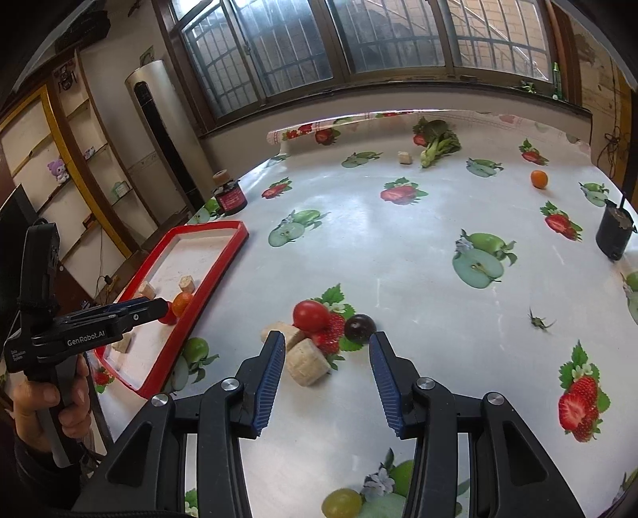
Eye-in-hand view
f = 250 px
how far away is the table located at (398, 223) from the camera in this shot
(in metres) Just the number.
0.311
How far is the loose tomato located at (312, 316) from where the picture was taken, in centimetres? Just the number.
21.9
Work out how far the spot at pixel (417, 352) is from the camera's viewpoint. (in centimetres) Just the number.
19.1
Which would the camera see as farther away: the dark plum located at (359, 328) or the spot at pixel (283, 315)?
spot at pixel (283, 315)
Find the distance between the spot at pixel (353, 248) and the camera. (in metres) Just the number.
0.302
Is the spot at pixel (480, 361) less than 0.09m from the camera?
Nope
